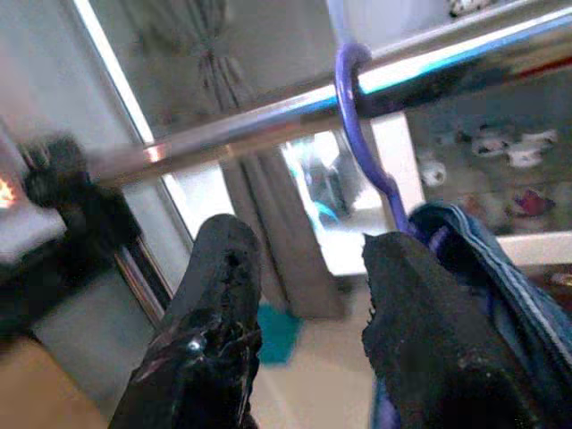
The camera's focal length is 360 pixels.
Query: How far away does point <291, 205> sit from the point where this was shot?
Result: 106.1 centimeters
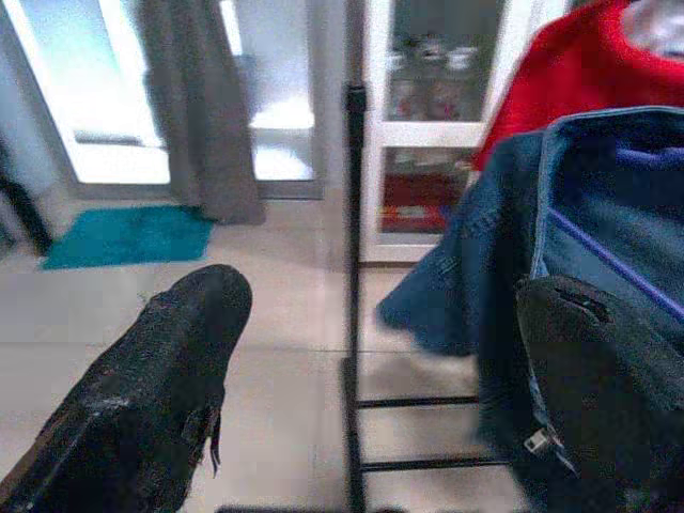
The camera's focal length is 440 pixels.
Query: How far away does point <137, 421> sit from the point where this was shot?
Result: 5.9 centimeters
